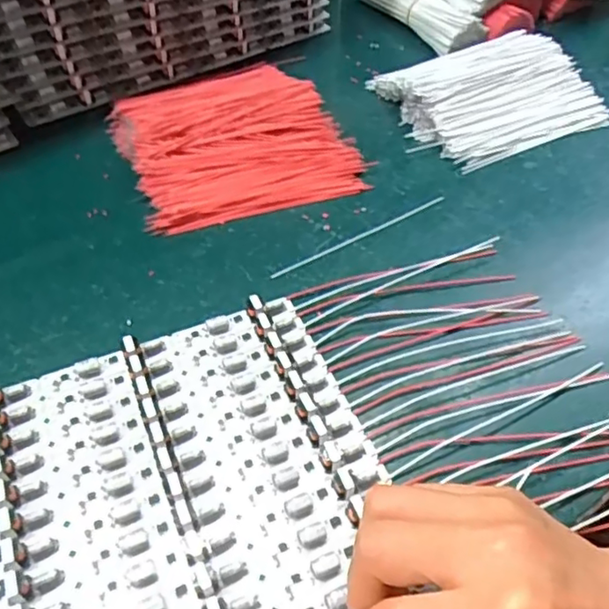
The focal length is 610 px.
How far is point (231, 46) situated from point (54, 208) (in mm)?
226

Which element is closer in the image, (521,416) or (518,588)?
(518,588)

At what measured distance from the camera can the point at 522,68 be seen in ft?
1.67

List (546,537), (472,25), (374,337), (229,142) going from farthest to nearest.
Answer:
(472,25) > (229,142) > (374,337) > (546,537)

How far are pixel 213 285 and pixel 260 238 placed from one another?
0.05m

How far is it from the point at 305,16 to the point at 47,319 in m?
0.38

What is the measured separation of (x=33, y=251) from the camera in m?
0.40

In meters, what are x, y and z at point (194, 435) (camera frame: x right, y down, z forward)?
(-0.056, 0.067, 0.316)

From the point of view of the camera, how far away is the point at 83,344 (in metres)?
0.36

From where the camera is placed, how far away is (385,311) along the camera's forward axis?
1.218 feet

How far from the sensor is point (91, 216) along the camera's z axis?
0.43 metres

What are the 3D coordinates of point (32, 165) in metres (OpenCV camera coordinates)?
(-0.206, -0.106, 0.466)

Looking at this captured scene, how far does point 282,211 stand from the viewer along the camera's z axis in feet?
1.41

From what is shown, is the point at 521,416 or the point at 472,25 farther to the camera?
the point at 472,25

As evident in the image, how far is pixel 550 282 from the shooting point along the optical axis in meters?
0.38

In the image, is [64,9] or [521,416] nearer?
[521,416]

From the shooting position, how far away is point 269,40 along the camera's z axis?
0.57 metres

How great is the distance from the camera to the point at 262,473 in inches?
11.90

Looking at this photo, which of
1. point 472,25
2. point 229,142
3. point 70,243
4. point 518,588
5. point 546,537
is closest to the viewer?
point 518,588

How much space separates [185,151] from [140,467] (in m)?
0.24

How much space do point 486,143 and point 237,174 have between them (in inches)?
7.67

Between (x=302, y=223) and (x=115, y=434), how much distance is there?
18.9 centimetres

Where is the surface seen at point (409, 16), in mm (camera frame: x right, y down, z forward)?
(100, -274, 585)
